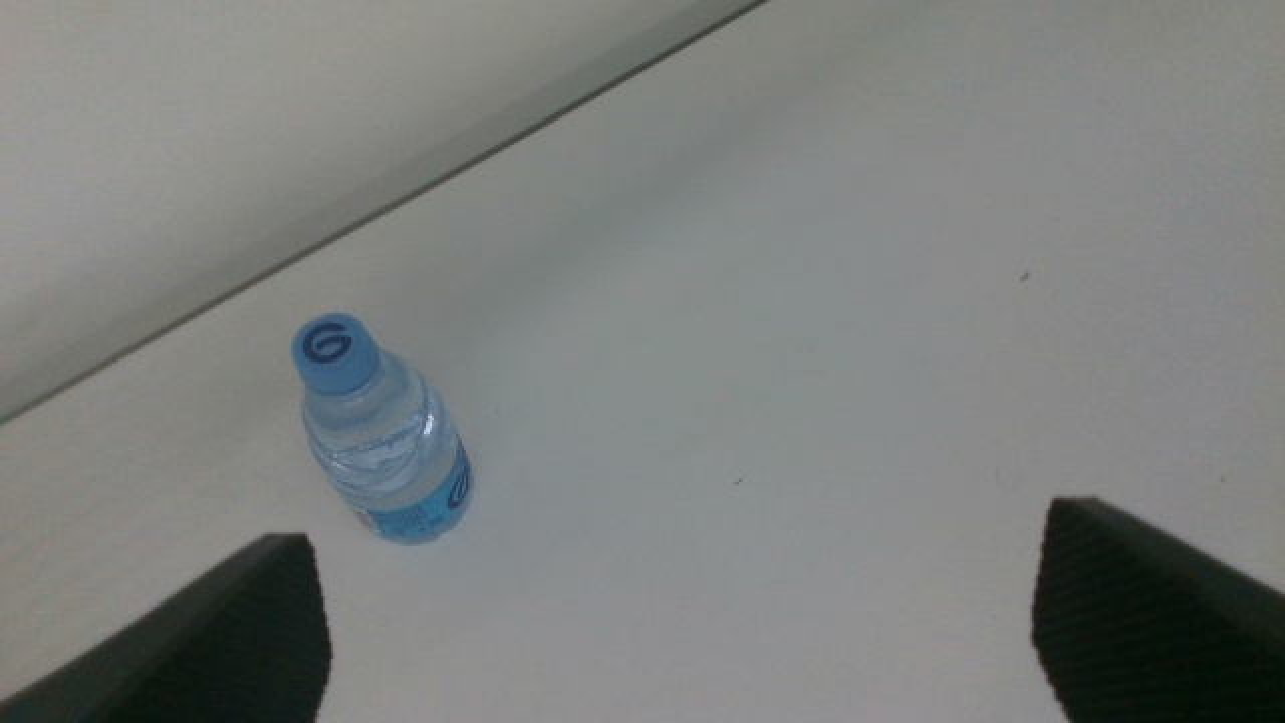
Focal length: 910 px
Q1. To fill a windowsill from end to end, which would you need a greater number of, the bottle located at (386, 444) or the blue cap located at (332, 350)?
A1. the blue cap

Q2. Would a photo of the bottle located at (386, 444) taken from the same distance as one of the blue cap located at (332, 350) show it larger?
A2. yes

